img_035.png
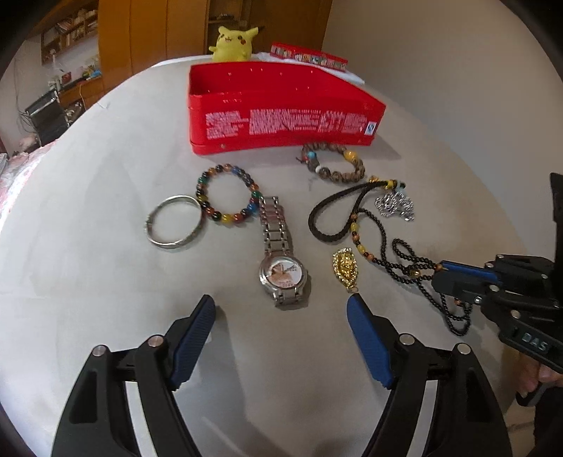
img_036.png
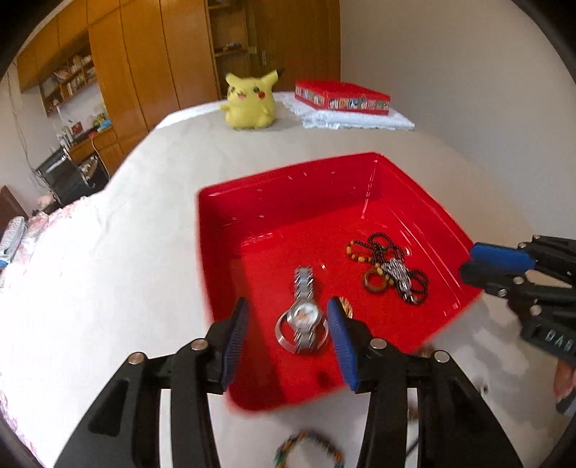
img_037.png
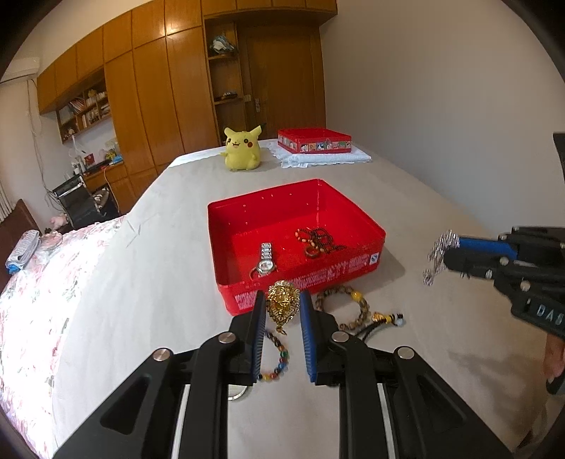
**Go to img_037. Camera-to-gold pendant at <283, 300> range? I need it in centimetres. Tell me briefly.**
12.1 cm from the camera.

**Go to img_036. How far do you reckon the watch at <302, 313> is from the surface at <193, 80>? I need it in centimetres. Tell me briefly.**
Around 201.4 cm.

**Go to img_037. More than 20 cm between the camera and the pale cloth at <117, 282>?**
Yes.

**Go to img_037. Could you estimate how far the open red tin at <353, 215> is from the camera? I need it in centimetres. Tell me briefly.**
It's 37.3 cm away.

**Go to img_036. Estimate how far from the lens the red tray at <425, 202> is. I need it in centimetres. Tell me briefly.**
Around 21.9 cm.

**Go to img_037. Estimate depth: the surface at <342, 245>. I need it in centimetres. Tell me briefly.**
Close to 38.0 cm.

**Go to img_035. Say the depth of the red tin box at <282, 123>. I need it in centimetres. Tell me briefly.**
Maybe 20.5 cm.

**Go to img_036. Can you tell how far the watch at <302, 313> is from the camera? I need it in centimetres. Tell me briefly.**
Roughly 19.2 cm.

